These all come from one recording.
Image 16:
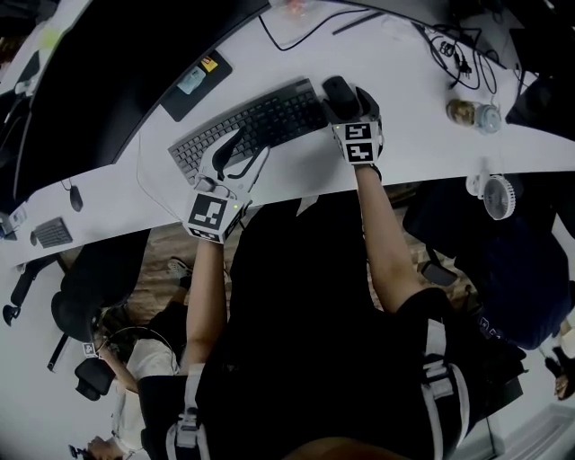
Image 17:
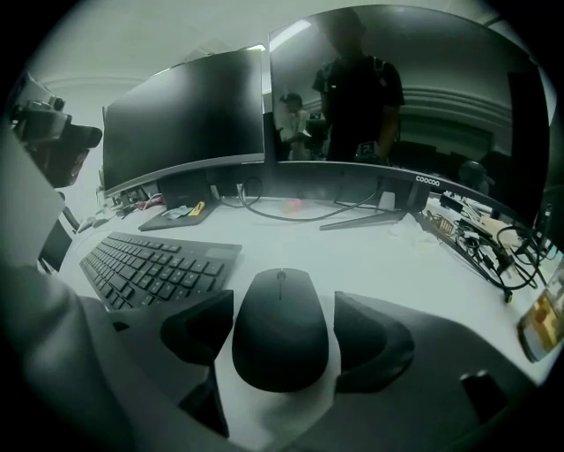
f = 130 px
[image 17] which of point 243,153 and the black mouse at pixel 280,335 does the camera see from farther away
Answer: Point 243,153.
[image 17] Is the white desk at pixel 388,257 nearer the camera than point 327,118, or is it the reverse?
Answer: The white desk at pixel 388,257.
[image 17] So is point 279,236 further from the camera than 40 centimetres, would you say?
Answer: Nope.
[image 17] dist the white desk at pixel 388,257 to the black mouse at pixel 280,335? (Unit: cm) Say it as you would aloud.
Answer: Eighteen centimetres.
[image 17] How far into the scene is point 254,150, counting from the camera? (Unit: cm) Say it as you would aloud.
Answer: Twenty-six centimetres.
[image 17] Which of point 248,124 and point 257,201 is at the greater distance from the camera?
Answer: Point 257,201.
